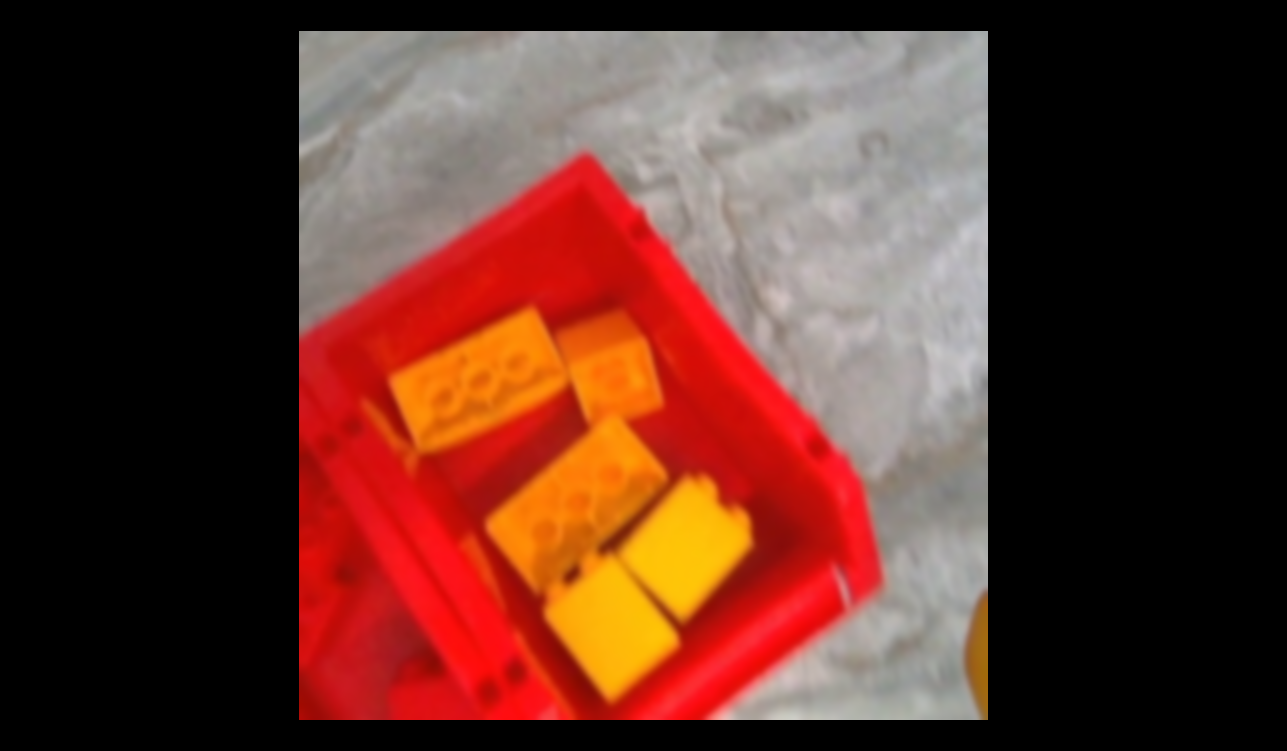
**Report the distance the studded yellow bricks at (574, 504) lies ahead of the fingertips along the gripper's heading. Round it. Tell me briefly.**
6 inches forward.

